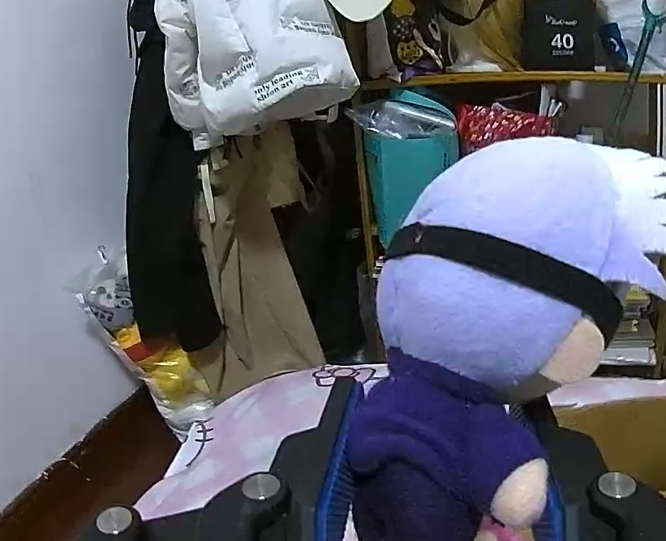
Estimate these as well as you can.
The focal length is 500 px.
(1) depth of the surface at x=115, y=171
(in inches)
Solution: 44.7 in
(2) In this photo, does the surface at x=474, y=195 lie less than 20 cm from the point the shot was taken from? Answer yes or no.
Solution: Yes
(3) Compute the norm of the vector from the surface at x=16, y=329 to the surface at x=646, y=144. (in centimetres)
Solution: 152.6 cm
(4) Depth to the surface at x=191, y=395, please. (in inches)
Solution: 44.4 in
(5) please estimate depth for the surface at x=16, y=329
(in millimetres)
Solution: 920 mm
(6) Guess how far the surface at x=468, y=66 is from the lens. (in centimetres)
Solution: 97.5 cm
